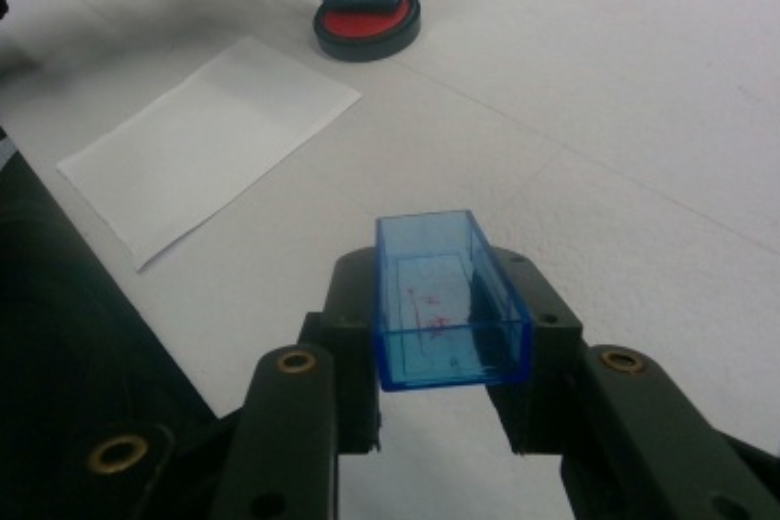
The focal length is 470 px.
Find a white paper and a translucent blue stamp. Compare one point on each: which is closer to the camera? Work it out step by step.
White paper: at (159, 174), depth ~ 26.1 cm
Translucent blue stamp: at (427, 334), depth ~ 7.6 cm
Depths: 7.6 < 26.1
Closer: translucent blue stamp
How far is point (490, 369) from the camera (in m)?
0.076
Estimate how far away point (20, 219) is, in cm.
25.1
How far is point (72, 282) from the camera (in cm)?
24.8
